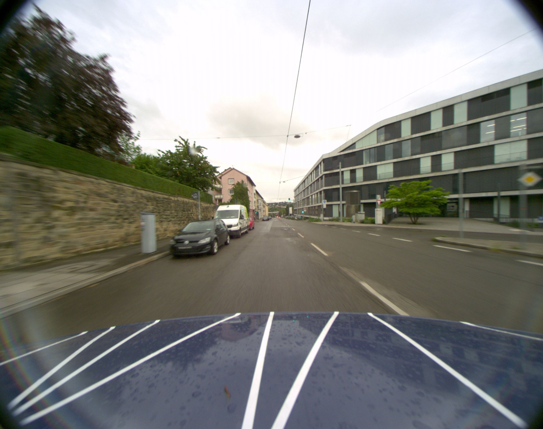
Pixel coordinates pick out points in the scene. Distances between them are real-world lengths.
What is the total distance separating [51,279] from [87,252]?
2890 mm

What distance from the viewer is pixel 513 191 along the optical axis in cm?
2437

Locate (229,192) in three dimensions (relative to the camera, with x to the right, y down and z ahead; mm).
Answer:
(-11618, -6518, 51067)

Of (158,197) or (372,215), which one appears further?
(372,215)

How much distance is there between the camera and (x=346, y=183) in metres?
41.8

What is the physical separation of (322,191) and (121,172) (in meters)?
43.3

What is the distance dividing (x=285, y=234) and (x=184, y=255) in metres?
11.3

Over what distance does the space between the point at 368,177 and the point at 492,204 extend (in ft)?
57.5

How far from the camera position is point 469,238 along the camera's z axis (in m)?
13.6

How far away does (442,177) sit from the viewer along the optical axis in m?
29.5

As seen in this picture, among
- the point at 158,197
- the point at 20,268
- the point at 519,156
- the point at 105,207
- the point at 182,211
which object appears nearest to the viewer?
the point at 20,268

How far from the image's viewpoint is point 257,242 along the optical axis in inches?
471

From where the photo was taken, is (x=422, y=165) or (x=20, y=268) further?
(x=422, y=165)

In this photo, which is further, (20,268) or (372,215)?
(372,215)

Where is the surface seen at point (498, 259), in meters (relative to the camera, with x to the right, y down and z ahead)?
(8.65, 1.62, 7.30)

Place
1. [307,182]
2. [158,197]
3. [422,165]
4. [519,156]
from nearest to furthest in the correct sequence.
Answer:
[158,197] < [519,156] < [422,165] < [307,182]

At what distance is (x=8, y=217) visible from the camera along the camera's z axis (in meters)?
5.40

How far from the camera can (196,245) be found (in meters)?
7.05

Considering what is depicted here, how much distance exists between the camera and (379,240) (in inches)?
510

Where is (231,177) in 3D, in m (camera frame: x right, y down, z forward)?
(-11.02, -10.47, 50.91)

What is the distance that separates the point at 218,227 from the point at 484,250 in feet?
39.0

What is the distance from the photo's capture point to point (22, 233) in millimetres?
5678

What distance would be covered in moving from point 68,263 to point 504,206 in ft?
144
